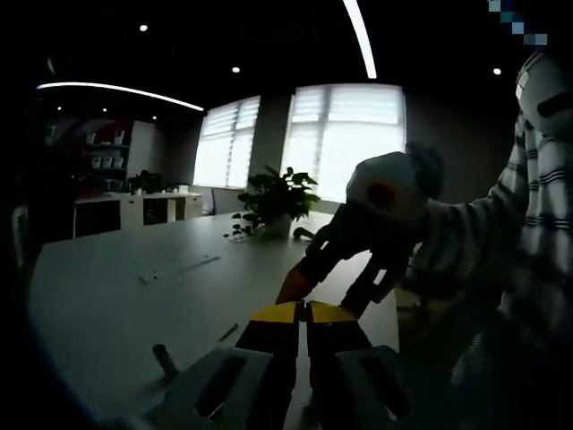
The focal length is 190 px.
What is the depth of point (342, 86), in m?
2.32
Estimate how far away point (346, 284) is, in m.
0.52
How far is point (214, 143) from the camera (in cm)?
355.7
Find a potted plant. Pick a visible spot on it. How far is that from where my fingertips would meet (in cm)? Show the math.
Where the fingertips would meet: pixel (304, 307), depth ≈ 11.6 cm
Potted plant: pixel (277, 201), depth ≈ 91.9 cm
Ahead = object depth - fingertip depth = 91.9 - 11.6 = 80.3 cm
Right of the fingertips ≈ -10.8 cm
Down from the fingertips ≈ -14.5 cm
Straight-line distance = √(ahead² + right² + down²) = √(80.3² + (-10.8)² + (-14.5)²) = 82.3 cm
